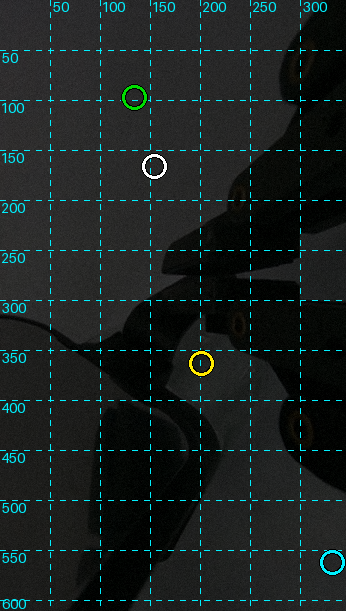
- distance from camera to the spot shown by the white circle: 0.164 m
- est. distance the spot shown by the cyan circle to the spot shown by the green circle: 0.275 m
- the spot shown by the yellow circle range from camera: 0.184 m
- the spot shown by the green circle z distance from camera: 0.159 m
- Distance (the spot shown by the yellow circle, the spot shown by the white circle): 0.112 m
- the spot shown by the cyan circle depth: 0.175 m
